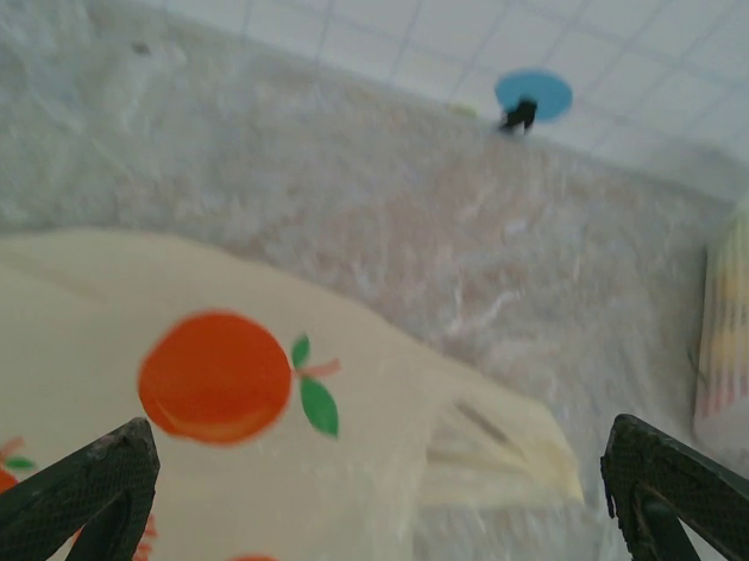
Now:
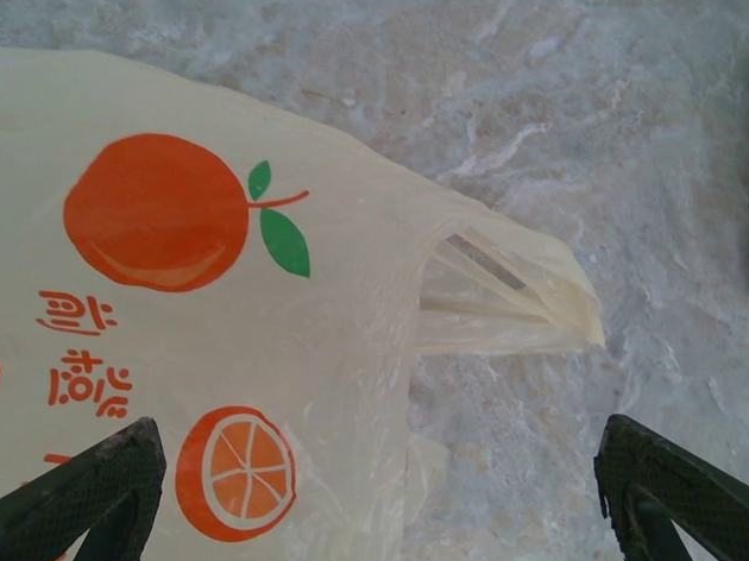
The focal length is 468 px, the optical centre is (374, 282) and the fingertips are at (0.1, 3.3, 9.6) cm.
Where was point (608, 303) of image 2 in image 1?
[582, 456]
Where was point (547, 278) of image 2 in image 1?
[530, 437]
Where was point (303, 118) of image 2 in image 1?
[332, 294]
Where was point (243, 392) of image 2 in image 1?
[265, 542]
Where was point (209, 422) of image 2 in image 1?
out of view
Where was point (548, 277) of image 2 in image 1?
[531, 436]
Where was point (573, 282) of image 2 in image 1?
[553, 441]
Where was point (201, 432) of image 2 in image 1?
out of view
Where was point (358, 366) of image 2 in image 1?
[372, 518]
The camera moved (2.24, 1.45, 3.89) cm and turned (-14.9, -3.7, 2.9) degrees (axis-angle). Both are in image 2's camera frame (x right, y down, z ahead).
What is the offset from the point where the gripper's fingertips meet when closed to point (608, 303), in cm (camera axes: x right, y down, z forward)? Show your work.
Match in image 1: (582, 456)
Lens distortion: small, but the point shifts too little to triangulate reliably
Estimated depth ≈ 30.8 cm
Right of the camera = (x − centre x) × depth / focal length = (608 − 374) × 30.8 / 468 = 15.4 cm
Down from the camera = (y − centre y) × depth / focal length = (303 − 282) × 30.8 / 468 = 1.4 cm
Offset = (right, down, depth) − fingertips = (15.4, 1.4, 30.8) − (0.1, 3.3, 9.6) = (15.3, -1.9, 21.2) cm
Would the fingertips close on that exact spot? no
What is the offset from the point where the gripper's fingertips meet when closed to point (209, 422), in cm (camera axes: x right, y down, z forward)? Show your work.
Match in image 1: out of view, so can't triangulate
Estimated depth ≈ 21.4 cm
Right of the camera = (x − centre x) × depth / focal length = (209 − 374) × 21.4 / 468 = -7.5 cm
Down from the camera = (y − centre y) × depth / focal length = (422 − 282) × 21.4 / 468 = 6.4 cm
Offset = (right, down, depth) − fingertips = (-7.5, 6.4, 21.4) − (0.1, 3.3, 9.6) = (-7.6, 3.1, 11.8) cm
Would the fingertips close on that exact spot? no
